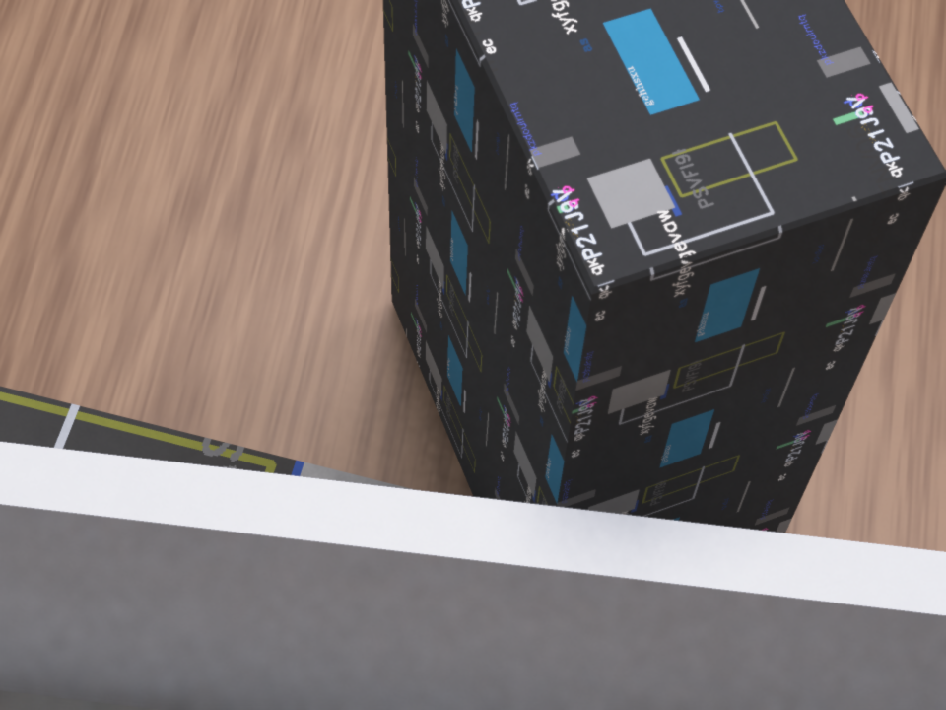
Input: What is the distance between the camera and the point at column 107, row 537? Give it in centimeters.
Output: 33.0
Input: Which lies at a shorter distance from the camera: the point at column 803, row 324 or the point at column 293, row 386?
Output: point at column 803, row 324
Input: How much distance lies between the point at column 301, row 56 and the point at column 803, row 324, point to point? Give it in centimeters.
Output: 22.8
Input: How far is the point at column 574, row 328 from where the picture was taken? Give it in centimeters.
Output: 30.7
